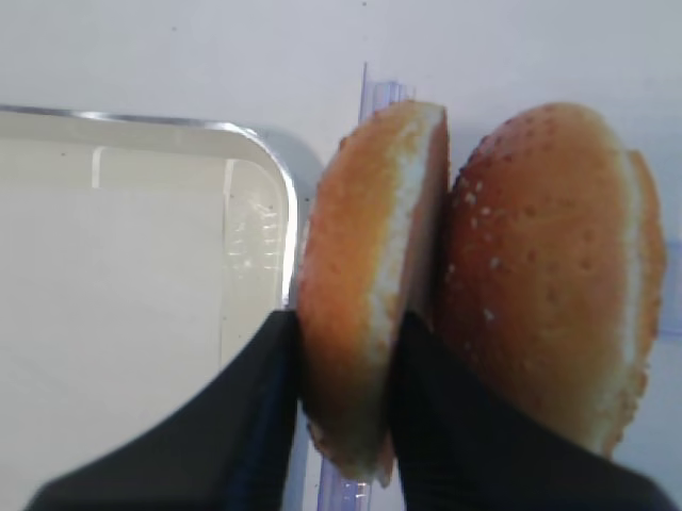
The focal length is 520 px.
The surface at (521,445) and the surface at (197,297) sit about 16.3 centimeters from each other.
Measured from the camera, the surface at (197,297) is 20.8 centimeters away.
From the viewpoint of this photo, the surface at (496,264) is 10.5 centimeters away.
